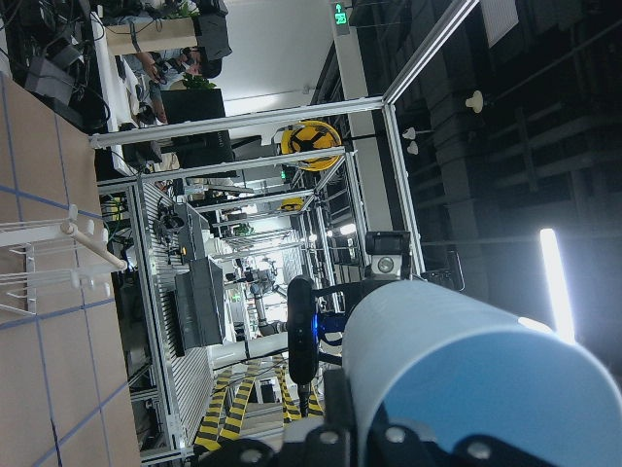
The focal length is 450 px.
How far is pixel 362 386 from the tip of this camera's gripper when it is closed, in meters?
0.024

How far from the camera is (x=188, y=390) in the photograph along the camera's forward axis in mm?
2024

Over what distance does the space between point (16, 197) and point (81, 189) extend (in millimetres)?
346

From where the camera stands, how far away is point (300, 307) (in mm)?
369

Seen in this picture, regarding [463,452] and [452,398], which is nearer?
[463,452]

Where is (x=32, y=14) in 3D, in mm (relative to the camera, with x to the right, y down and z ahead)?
(-629, -495, 1002)

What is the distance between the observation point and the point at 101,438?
3.417ft

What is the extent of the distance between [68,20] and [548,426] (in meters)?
1.293

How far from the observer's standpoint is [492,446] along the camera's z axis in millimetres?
104

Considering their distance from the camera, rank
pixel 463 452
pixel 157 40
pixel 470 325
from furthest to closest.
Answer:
pixel 157 40, pixel 470 325, pixel 463 452

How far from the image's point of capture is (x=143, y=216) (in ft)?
6.009

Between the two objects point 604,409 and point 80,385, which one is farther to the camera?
point 80,385

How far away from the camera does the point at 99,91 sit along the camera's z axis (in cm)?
132.9

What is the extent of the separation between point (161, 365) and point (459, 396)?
1.751 meters

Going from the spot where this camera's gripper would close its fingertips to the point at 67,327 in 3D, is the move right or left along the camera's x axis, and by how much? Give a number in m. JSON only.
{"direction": "left", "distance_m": 0.540}

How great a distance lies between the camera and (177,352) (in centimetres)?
193.8

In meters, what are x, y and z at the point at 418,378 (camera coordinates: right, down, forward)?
(0.041, 0.056, 0.176)

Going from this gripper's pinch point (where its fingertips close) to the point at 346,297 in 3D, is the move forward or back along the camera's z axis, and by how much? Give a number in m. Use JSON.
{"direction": "forward", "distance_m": 0.164}

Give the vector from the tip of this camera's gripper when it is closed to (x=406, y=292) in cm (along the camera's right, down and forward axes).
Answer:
(2.4, -3.5, 1.7)

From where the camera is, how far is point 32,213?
892 mm

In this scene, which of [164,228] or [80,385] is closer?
[80,385]

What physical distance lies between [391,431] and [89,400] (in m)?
1.092

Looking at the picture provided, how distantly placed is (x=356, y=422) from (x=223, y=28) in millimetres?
2077

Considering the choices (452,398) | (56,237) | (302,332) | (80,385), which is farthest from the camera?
(80,385)

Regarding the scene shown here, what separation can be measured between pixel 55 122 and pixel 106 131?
28.1 centimetres

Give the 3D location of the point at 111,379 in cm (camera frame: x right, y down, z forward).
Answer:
(-52.4, 37.4, 116.6)

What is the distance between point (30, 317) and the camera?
2.692ft
